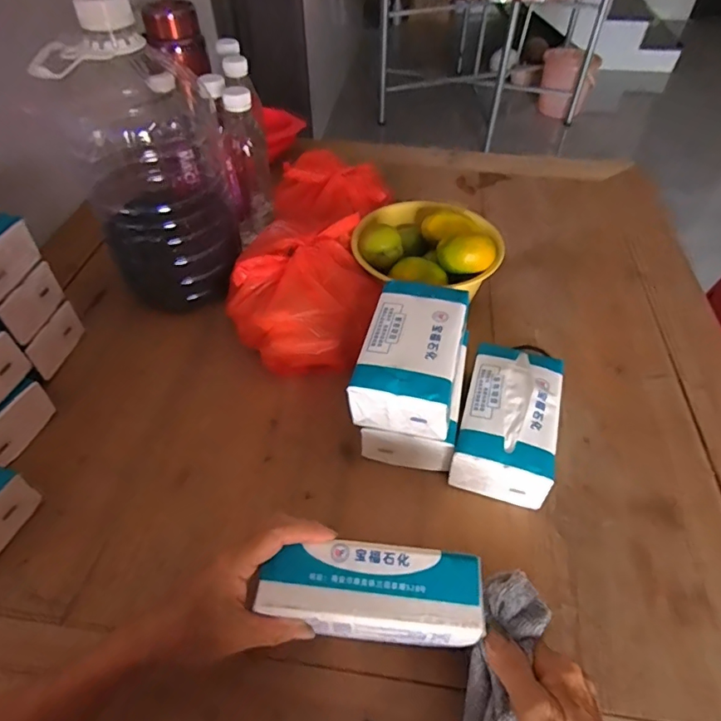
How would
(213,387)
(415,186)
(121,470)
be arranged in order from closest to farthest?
(121,470)
(213,387)
(415,186)

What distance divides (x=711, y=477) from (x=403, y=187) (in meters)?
0.626

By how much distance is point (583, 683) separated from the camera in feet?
1.018

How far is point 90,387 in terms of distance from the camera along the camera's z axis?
0.594 meters

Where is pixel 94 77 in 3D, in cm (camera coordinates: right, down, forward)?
(-29.9, -31.7, 56.6)

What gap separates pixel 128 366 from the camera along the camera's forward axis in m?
0.606

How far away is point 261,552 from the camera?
14.02 inches

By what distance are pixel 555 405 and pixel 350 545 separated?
0.252m

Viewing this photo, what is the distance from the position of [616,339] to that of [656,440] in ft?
0.503

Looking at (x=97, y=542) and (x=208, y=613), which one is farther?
(x=97, y=542)

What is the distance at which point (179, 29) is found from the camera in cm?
66.0

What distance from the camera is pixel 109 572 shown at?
0.440 m

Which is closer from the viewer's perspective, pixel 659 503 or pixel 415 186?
pixel 659 503

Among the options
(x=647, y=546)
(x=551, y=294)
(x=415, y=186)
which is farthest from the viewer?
(x=415, y=186)

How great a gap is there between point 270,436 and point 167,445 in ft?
0.362

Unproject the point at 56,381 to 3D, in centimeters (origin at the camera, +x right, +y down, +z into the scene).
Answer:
(-35.9, 2.5, 59.4)

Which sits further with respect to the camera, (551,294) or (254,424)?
(551,294)

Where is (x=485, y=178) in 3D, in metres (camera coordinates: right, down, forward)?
(0.228, -0.333, 0.922)

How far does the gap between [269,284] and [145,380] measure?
18.6 cm

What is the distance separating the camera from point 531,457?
45.8 cm

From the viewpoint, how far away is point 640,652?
405 mm

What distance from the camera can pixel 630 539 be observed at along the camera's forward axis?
46.3 cm

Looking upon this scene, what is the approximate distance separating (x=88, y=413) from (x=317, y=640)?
0.360m
